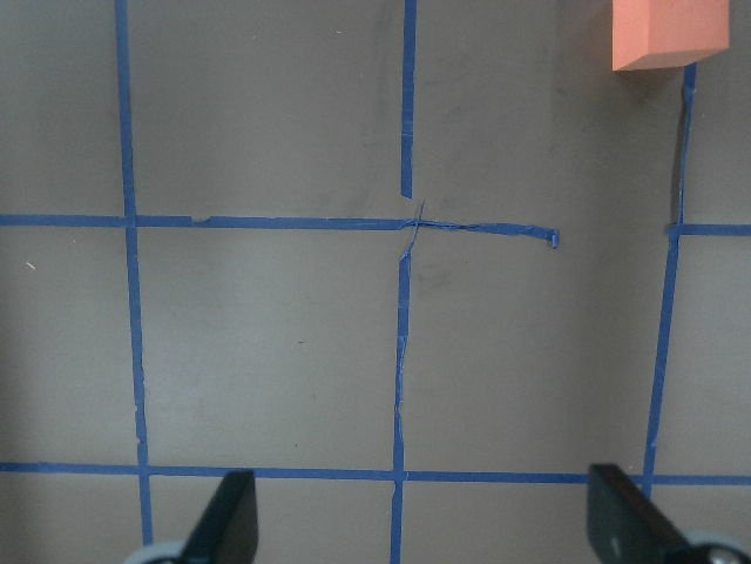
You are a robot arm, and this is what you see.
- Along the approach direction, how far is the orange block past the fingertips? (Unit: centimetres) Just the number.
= 25.8
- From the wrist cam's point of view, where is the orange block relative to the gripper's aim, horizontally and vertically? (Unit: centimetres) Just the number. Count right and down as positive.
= 19.4, -21.8
